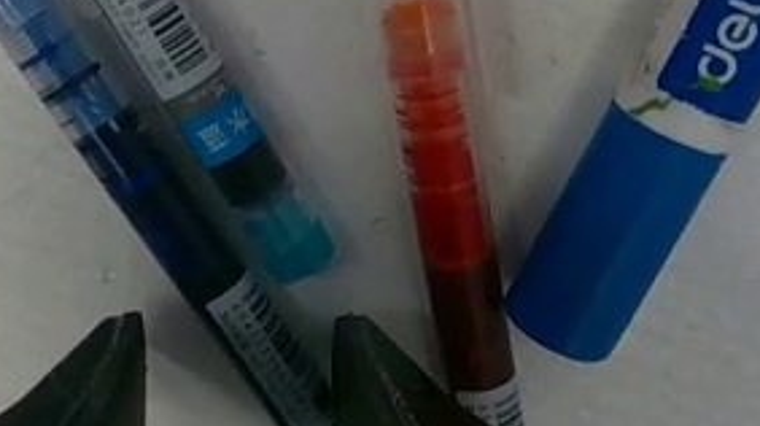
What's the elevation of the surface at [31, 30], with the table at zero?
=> 0.0 cm.
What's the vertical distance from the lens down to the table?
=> 13.4 cm.
